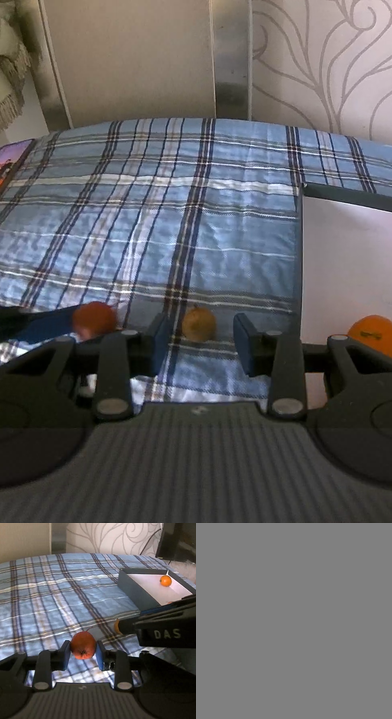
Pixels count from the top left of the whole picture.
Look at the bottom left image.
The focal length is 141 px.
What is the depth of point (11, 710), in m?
0.041
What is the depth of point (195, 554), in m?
0.697
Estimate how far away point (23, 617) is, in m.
0.212
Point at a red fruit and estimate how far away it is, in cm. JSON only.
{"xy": [83, 648], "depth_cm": 14.0}
